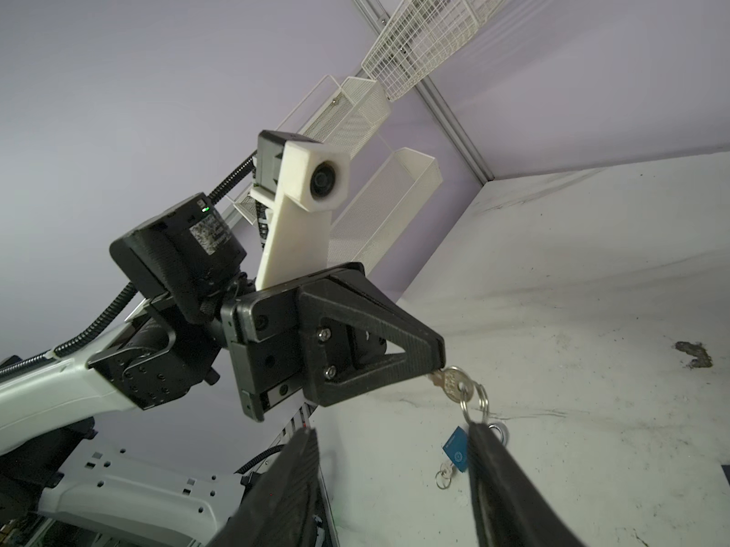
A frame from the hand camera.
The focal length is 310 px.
Q: Measure the sideways offset of the small metal key located at (450, 379) from the jaws. (Unit: cm)
A: Right 3.0 cm
Q: Along the gripper's forward direction, how far do the fingertips have left to the small metal key located at (450, 379)? (Unit: cm)
A: 4.4 cm
